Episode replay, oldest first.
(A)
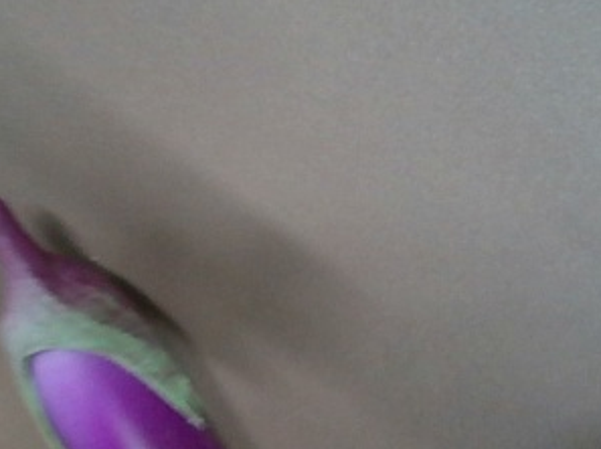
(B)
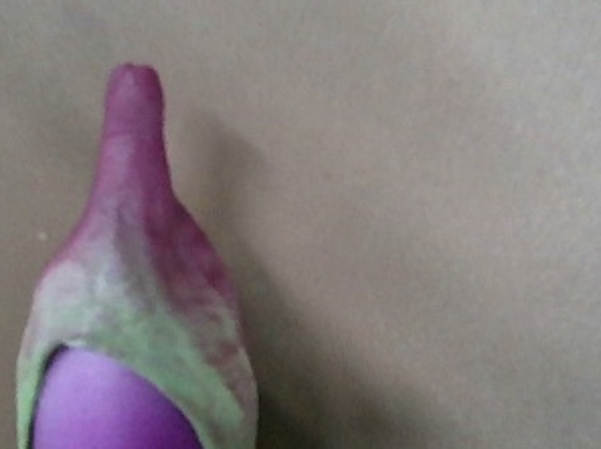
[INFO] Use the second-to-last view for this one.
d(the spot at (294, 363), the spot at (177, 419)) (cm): 3.7
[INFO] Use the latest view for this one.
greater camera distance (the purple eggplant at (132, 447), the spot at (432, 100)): spot at (432, 100)
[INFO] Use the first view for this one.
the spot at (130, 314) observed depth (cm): 21.1
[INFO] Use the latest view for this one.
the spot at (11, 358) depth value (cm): 15.0
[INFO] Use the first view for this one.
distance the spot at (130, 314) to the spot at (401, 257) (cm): 7.4
